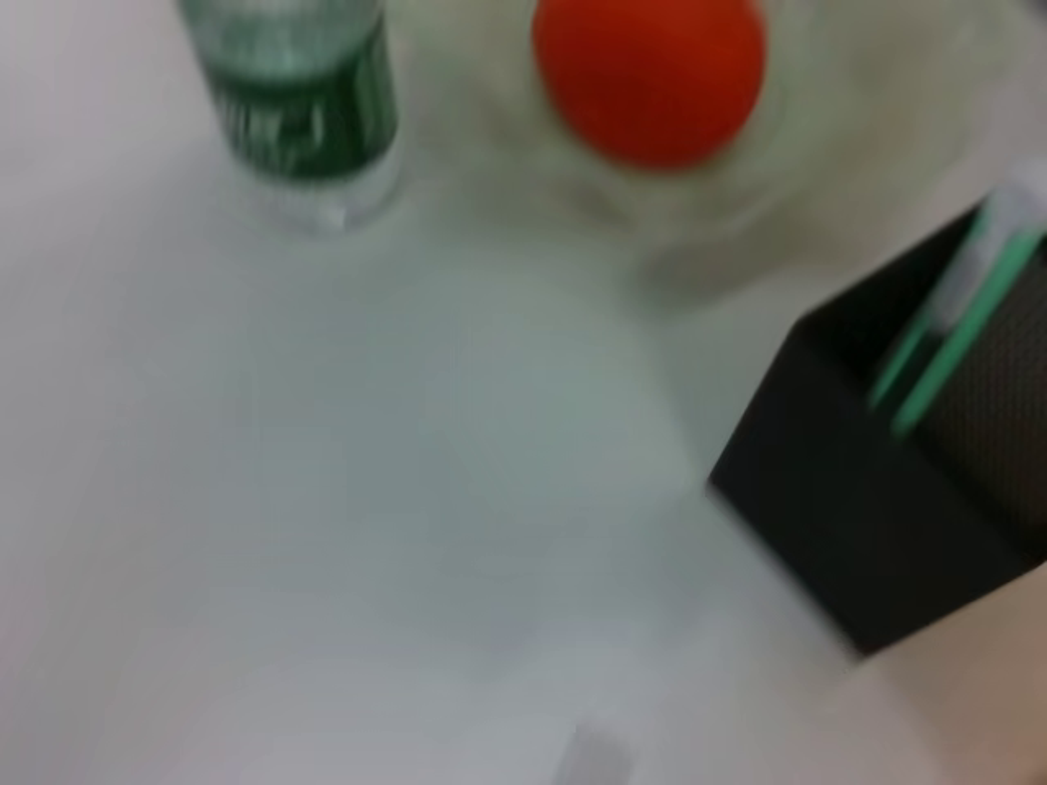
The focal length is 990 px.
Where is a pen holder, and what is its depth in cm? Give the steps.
Location: (885, 532)
Opposite edges: (818, 310), (996, 588)
Span in pixels = sqrt((996 - 818)^2 + (588 - 310)^2) = 330 px
Real span ≈ 7.5 cm
Depth = focal length * real span / span in pixels = 990 * 7.5 / 330 = 22.5 cm
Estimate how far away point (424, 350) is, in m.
0.34
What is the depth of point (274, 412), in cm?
33.0
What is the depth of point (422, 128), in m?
0.39
